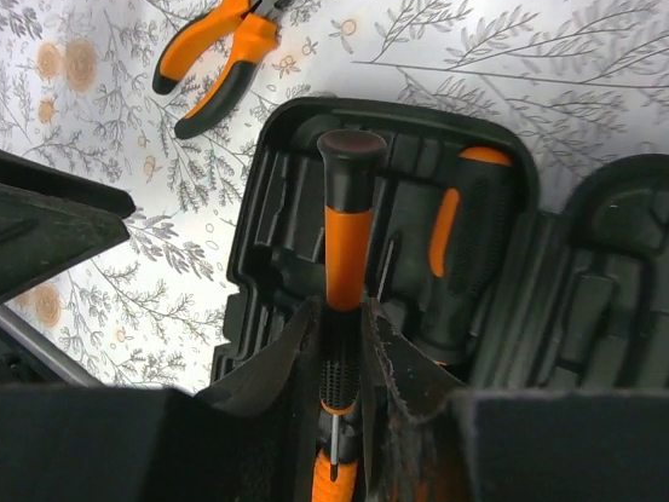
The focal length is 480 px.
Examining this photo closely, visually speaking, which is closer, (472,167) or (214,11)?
(472,167)

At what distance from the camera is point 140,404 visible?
3.4 centimetres

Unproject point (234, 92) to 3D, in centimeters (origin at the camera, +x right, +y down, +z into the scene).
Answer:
(-5.8, -9.2, 27.6)

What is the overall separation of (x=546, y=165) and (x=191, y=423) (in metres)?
0.213

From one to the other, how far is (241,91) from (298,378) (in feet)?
0.761

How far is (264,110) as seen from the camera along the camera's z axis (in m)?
0.283

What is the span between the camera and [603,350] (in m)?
0.183

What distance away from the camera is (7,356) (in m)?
0.421

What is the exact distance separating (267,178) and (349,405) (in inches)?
5.42

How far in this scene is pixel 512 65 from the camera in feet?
0.703

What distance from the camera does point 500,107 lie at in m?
0.219

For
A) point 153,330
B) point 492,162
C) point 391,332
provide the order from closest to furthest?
point 391,332 → point 492,162 → point 153,330

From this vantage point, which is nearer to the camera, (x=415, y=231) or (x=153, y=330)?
(x=415, y=231)

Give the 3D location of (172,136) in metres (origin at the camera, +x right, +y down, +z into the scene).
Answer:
(-0.109, -0.078, 0.320)

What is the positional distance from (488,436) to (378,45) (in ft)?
0.801

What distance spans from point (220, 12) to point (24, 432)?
28.1 cm

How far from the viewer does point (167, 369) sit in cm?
34.5

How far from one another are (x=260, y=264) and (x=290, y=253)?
0.019 metres

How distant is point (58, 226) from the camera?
0.206 m

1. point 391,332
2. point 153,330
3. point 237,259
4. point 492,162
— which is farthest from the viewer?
point 153,330

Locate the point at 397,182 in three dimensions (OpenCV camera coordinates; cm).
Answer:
(3.0, -3.3, 22.6)

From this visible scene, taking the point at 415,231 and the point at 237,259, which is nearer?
the point at 415,231

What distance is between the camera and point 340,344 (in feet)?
0.454
